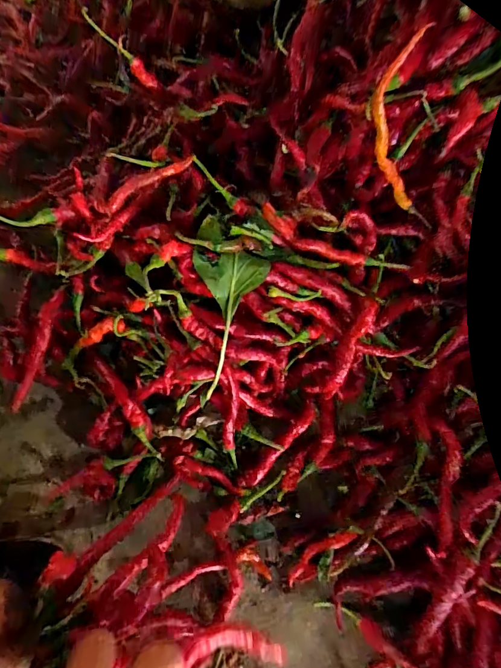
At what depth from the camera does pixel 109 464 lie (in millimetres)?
349

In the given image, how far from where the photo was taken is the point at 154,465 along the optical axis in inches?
13.79

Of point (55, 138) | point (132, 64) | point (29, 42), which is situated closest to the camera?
point (132, 64)

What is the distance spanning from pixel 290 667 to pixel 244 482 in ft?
0.49

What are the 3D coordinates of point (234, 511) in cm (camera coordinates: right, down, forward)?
(-1.4, 15.7, 34.4)

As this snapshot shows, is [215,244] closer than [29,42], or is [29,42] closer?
[215,244]

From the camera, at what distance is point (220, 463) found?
0.36m

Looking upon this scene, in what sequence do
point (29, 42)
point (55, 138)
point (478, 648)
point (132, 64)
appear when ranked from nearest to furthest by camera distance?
point (478, 648) < point (132, 64) < point (55, 138) < point (29, 42)

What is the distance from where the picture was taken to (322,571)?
330 mm

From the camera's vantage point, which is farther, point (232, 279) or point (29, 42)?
point (29, 42)

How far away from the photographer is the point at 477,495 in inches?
11.82

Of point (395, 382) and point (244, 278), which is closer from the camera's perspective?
point (244, 278)

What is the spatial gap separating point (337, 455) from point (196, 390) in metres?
0.15

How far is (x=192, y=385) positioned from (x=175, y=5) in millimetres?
429

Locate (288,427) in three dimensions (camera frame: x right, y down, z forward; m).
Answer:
(0.035, 0.086, 0.355)

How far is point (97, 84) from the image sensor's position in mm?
420

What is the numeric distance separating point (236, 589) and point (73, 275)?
30.4 centimetres

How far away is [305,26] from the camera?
1.237 feet

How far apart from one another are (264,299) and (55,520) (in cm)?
26.6

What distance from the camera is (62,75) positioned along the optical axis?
0.44 m

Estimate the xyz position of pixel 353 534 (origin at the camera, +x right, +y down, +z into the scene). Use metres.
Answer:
(0.089, 0.173, 0.336)

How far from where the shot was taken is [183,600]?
12.96 inches

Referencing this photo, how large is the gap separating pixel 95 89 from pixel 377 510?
516mm
